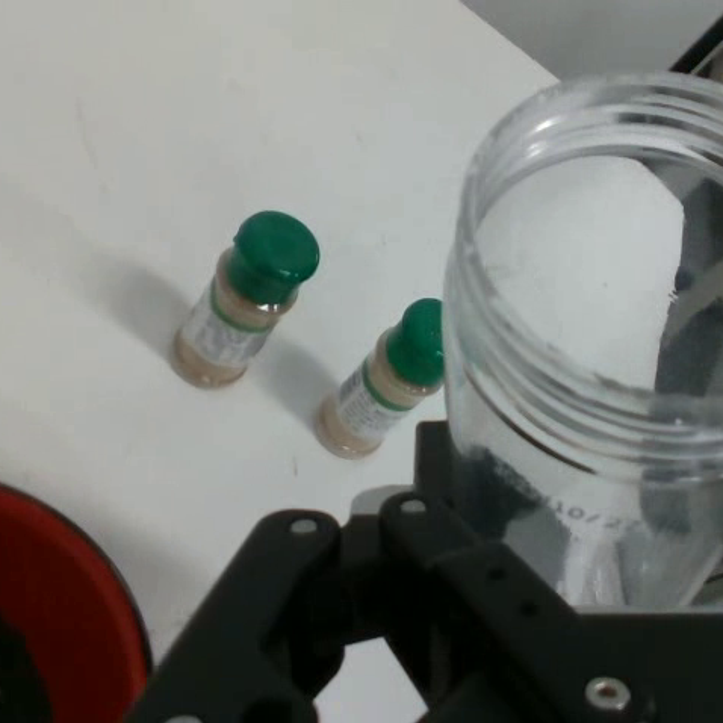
Q1. After turning the image a quarter turn clockwise, would the jar at (x=620, y=465) sit above or below the spice bottle at (x=274, y=256)?
(1) below
(2) above
A1. (1) below

Q2. Consider two claims. First: the jar at (x=620, y=465) is farther from the lens than the spice bottle at (x=274, y=256). Second: the spice bottle at (x=274, y=256) is farther from the lens than the jar at (x=620, y=465). Which one is wrong, the first claim or the second claim?
(1) the first claim
(2) the second claim
A2. (1) the first claim

Q3. Turn this picture upside down. Is the jar at (x=620, y=465) then on the right or left of the spice bottle at (x=274, y=256)?
(1) right
(2) left
A3. (2) left

Q4. A scanner reads this picture one horizontal line at a time, beginning with the bottom line. Which of the jar at (x=620, y=465) or the spice bottle at (x=274, y=256) does it reach first?
(1) the jar
(2) the spice bottle
A4. (1) the jar

Q5. Using a camera frame where z increases straight out from the lens, is the z value of the spice bottle at (x=274, y=256) smaller than that of the jar at (x=620, y=465)?
(1) no
(2) yes
A5. (1) no

